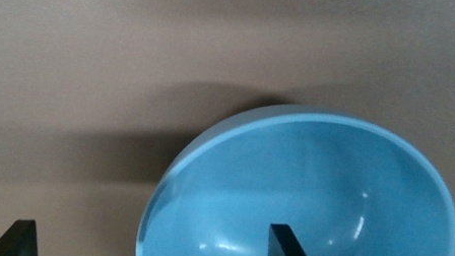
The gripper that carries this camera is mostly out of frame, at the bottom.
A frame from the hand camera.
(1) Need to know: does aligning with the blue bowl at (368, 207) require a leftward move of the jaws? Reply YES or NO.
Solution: NO
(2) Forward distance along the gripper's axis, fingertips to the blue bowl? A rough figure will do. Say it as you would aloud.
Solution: four centimetres
